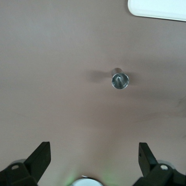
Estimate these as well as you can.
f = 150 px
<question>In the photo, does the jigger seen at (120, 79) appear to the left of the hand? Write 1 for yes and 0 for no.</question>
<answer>0</answer>
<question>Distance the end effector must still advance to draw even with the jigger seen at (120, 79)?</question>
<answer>267 mm or so.</answer>
